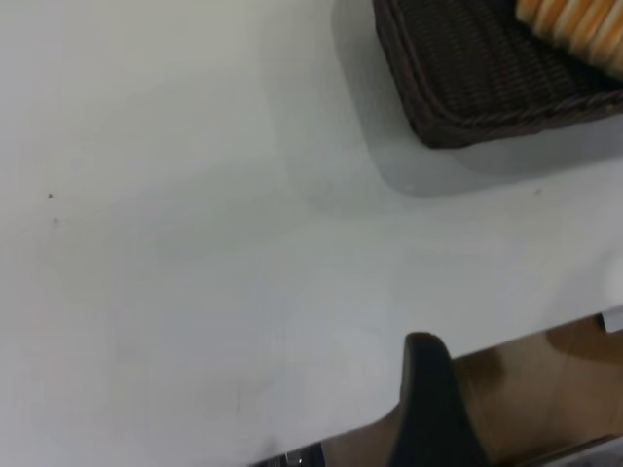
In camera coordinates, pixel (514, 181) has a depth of 18.0 inches.
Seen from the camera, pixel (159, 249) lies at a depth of 16.3 inches.
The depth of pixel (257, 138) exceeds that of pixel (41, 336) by 2.7 inches.
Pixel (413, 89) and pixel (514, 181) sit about 5.0 inches from each other.
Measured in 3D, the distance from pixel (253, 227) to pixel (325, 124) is 4.1 inches.
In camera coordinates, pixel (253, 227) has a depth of 16.8 inches.
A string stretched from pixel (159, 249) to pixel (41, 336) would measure 3.6 inches.
